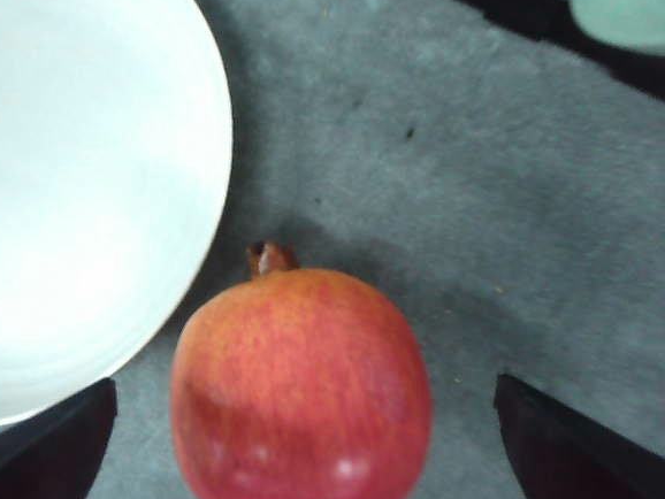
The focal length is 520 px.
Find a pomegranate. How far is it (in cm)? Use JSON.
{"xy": [300, 401], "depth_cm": 12.2}
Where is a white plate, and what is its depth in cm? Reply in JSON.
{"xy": [81, 108], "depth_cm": 21.6}
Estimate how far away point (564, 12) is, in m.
0.176
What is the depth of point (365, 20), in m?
0.204
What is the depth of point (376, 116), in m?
0.200
